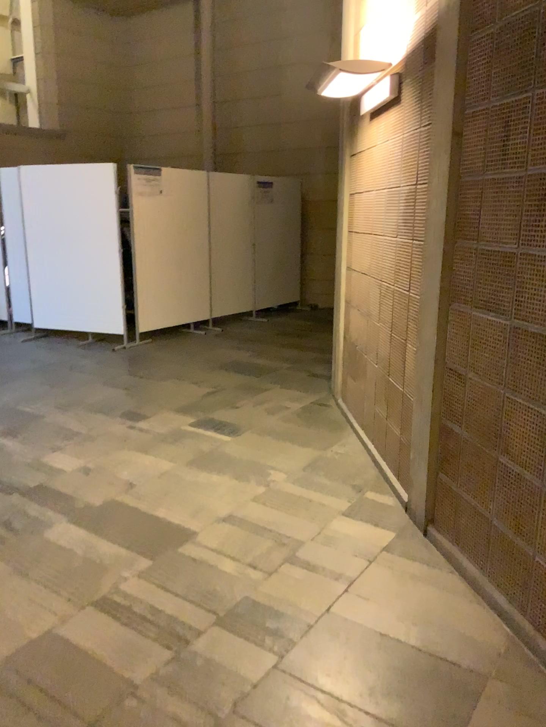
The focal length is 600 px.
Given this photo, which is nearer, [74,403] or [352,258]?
[352,258]

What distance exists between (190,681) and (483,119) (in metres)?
2.17

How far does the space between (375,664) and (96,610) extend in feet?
3.39

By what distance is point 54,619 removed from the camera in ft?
7.24

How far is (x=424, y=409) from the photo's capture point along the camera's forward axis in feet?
9.00

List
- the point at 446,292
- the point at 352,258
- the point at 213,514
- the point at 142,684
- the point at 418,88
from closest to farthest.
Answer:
the point at 142,684 < the point at 446,292 < the point at 418,88 < the point at 213,514 < the point at 352,258

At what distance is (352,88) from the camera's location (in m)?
3.19

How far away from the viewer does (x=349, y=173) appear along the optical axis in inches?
158

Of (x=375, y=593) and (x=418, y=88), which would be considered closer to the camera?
(x=375, y=593)

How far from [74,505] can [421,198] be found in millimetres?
2234

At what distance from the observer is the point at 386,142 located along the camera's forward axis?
10.6ft

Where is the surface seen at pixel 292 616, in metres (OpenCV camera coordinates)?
(0.08, 0.97, 2.24)

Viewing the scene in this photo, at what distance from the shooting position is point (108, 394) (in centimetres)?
490

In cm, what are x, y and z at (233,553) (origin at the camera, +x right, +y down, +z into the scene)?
(-17, 87, 264)

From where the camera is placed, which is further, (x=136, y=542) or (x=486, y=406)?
(x=136, y=542)

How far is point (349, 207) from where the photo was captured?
3.97m

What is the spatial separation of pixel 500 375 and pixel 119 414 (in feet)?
9.80

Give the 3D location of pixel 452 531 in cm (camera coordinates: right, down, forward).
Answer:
(77, 75, 256)

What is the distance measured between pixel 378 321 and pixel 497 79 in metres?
1.55

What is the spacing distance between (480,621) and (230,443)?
2.02 m

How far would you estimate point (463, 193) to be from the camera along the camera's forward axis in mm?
2342

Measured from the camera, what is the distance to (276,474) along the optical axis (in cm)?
343

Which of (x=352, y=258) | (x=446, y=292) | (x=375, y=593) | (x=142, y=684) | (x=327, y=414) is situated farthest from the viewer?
(x=327, y=414)
